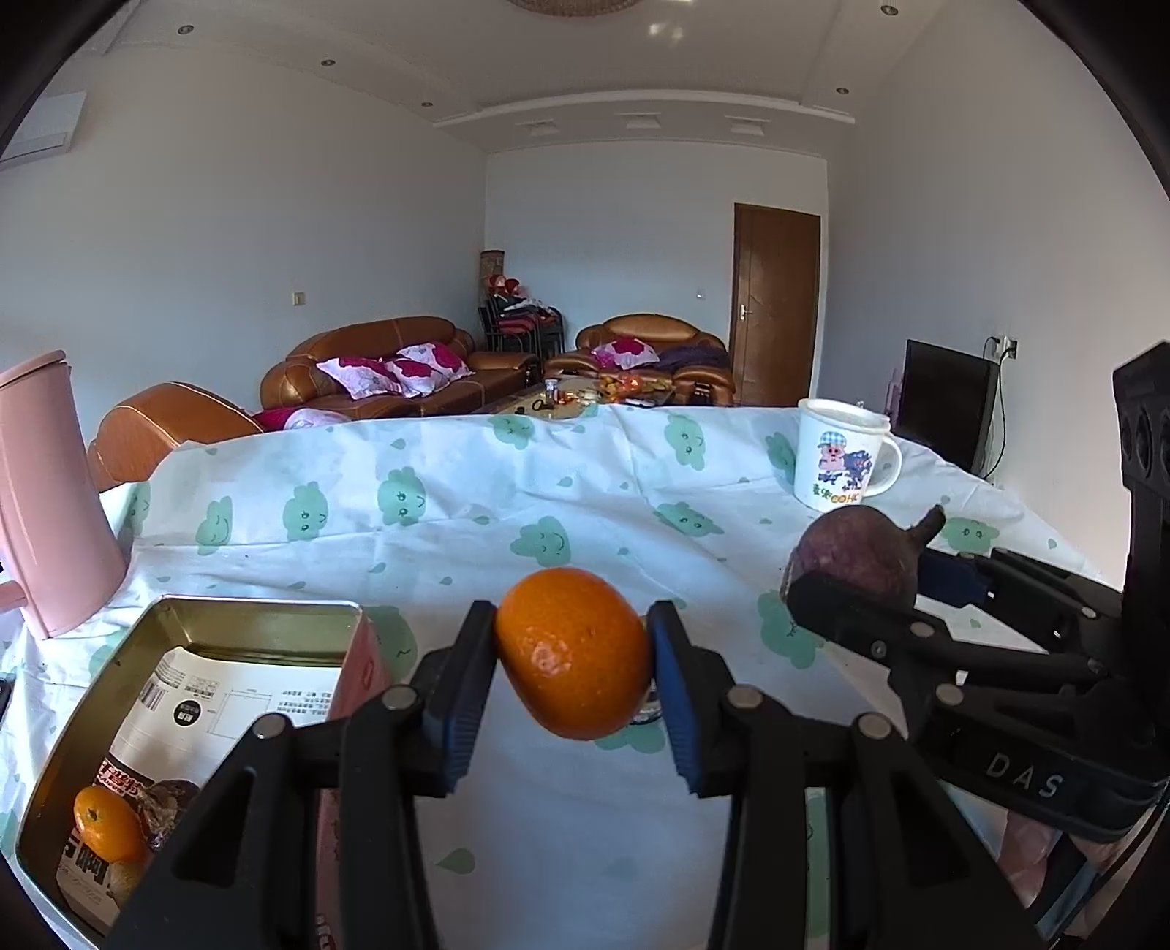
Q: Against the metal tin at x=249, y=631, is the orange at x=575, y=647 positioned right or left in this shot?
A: Right
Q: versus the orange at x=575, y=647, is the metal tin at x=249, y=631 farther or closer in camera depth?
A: Farther
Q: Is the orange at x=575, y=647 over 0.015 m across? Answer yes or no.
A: Yes
